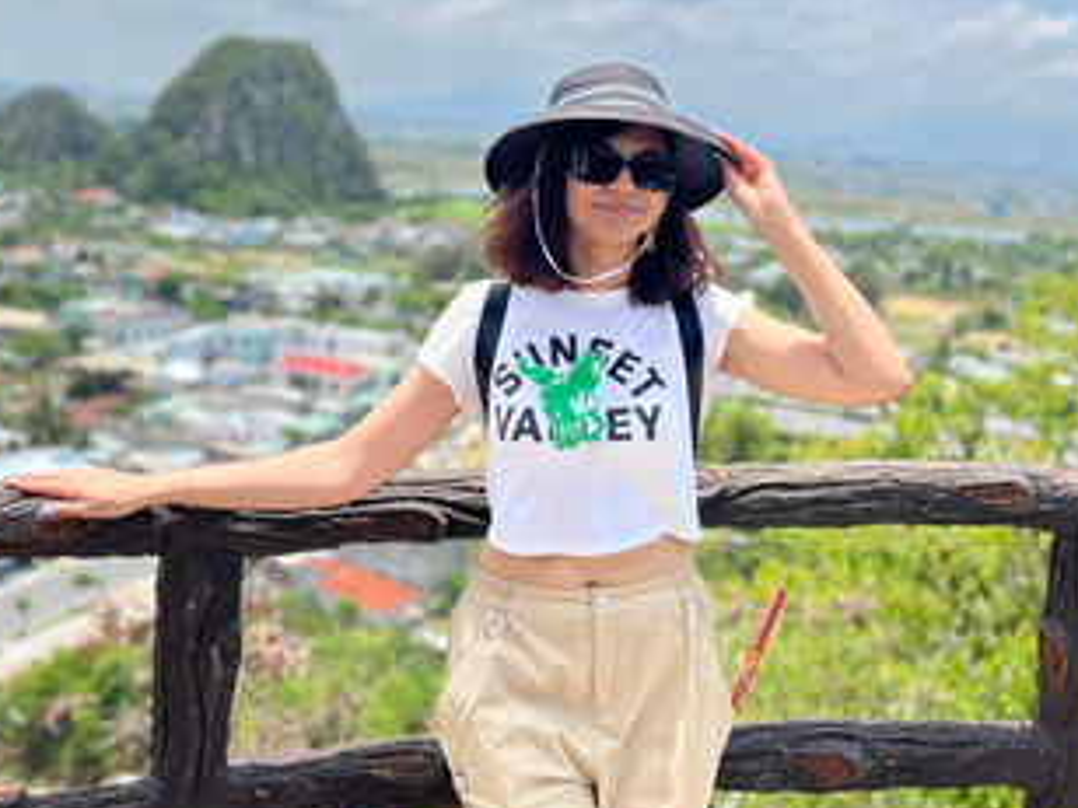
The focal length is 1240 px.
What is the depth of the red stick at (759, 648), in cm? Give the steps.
Edges: (784, 586), (733, 707)
Real size ≈ 17.8 cm
Apparent size = √((784 − 733)² + (707 − 586)²) = 131 px
Distance = focal length × real size ÷ apparent size = 1240 × 17.8 ÷ 131 = 168.5 cm
